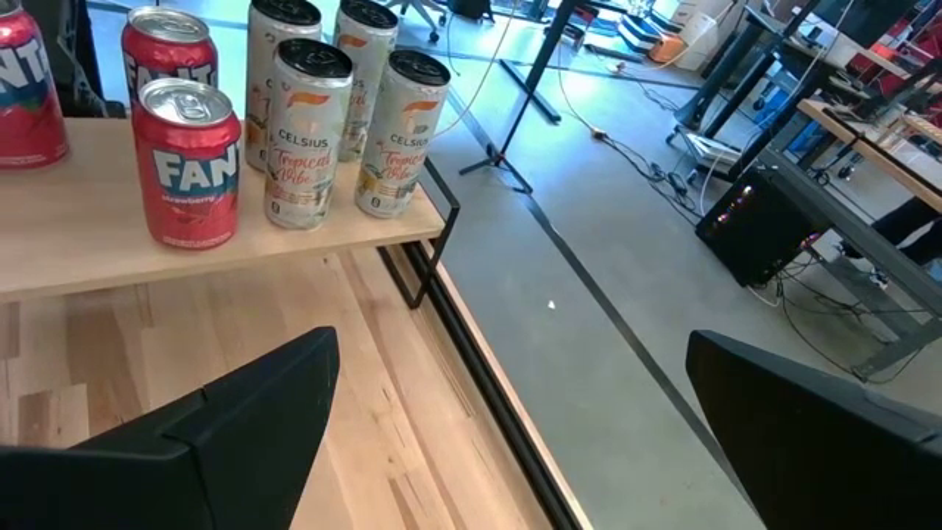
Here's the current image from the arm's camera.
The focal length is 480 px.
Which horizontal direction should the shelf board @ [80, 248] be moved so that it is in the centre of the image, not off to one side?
right
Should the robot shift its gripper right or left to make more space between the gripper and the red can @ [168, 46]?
right
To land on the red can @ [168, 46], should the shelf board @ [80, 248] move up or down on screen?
up
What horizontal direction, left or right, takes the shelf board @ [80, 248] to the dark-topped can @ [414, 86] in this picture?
right
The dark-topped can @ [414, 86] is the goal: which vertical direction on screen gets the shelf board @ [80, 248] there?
up
